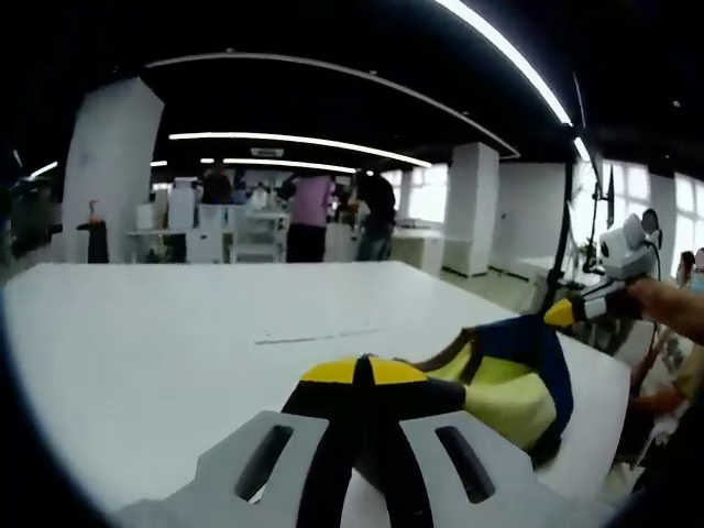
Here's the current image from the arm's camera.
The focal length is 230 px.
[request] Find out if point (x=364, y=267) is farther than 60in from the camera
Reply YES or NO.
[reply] NO
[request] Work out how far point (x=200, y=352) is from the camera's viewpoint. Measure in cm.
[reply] 33.6cm
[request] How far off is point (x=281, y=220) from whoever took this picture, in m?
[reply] 2.157m
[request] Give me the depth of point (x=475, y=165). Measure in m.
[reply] 3.810m
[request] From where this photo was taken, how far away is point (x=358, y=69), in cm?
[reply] 209.1cm
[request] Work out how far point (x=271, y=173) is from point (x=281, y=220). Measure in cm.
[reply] 418.5cm
